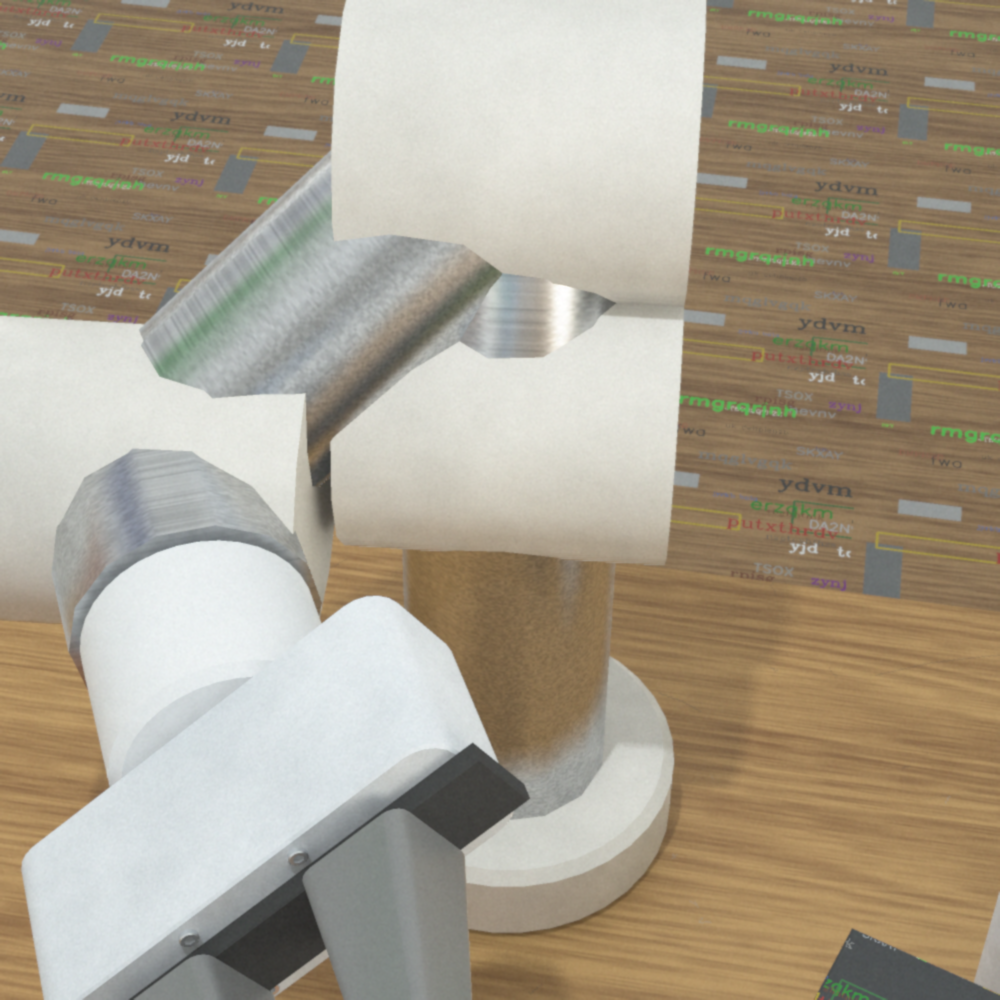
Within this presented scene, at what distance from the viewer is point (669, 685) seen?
2.769 feet

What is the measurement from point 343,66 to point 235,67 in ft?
5.850

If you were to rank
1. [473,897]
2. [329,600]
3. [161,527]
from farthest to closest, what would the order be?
1. [329,600]
2. [473,897]
3. [161,527]

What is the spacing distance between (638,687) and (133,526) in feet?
0.886

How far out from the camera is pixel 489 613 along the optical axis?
679 millimetres

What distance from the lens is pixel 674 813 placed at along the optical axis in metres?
0.798

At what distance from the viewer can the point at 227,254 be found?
629mm

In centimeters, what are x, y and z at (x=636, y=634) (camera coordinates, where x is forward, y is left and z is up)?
(86.4, -5.5, -5.4)

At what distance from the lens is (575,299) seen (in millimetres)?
618

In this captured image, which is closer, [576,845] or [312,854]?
[312,854]

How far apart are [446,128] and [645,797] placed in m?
0.278

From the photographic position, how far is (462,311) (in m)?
0.613

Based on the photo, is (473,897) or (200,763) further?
(473,897)

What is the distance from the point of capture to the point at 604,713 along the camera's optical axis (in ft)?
2.456

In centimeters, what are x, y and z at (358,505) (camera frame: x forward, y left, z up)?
(63.6, 4.2, -0.2)

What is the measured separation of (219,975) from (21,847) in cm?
30.1

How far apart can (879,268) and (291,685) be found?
5.313ft

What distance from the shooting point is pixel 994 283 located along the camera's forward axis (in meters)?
2.055

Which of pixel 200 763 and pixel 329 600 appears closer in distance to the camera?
pixel 200 763

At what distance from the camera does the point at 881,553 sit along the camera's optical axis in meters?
1.788

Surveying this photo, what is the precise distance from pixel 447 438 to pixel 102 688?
0.127m

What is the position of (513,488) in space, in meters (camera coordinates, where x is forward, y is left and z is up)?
(0.627, -0.004, 0.003)

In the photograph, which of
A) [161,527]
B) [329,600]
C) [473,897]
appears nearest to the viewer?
[161,527]
